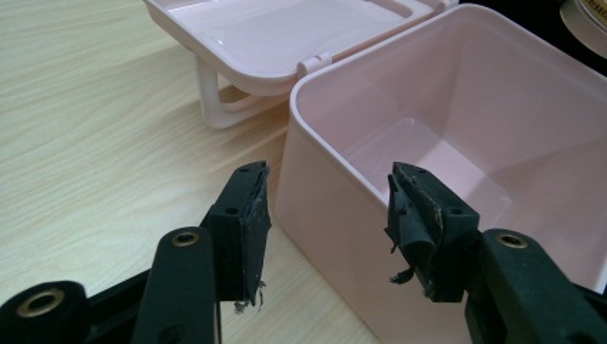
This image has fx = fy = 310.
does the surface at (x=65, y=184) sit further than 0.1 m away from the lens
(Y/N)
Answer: Y
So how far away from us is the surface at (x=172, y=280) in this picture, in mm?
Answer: ~59 mm
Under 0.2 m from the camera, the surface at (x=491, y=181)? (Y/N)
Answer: N
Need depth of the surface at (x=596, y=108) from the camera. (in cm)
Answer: ~22.9 cm
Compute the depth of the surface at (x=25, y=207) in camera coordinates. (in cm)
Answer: ~22.5 cm
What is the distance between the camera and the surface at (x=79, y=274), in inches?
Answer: ~8.2 in
